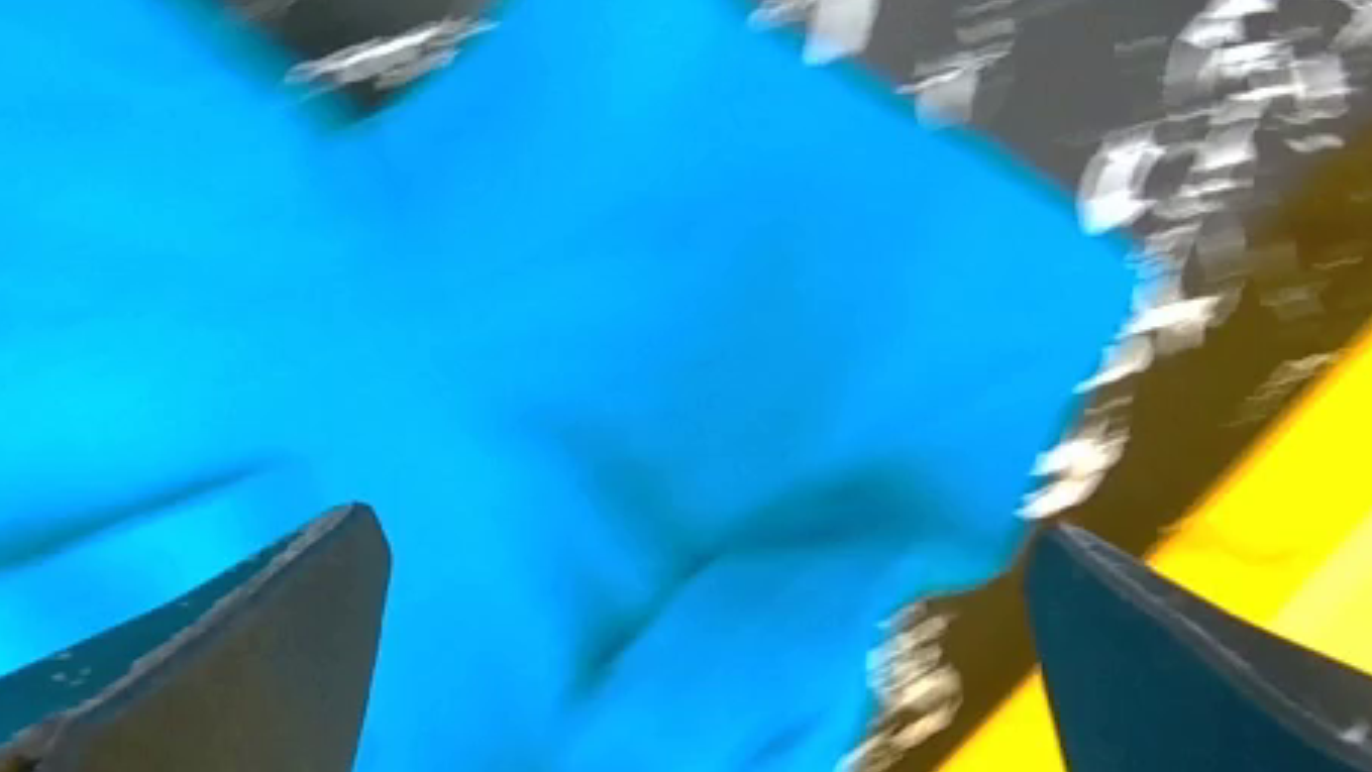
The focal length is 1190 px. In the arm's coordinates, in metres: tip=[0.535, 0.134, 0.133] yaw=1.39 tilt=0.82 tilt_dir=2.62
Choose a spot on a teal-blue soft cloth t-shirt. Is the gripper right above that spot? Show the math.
Teal-blue soft cloth t-shirt: at (686, 352)
Going straight down, the gripper lands at: (519, 432)
Gap right in the picture ≈ 0.039 m
Gap up in the picture ≈ 0.016 m
Picture right, in the arm's axes = (cos(yaw), sin(yaw)) = (cos(1.39), sin(1.39)) = (0.180, 0.984)
Picture up, in the arm's axes = (-sin(yaw), cos(yaw)) = (-0.984, 0.180)
Move = gap right × picture right + gap up × picture up = 0.039 × (0.180, 0.984) + 0.016 × (-0.984, 0.180) = (-0.009, 0.041) m
New position = tip + move = (0.535, 0.134) + (-0.009, 0.041) = (0.526, 0.175) m
Distance to move = √((-0.009)² + 0.041²) = 0.042 m
Lined up (within 0.02 m)? 0.042 ≥ 0.02, so no
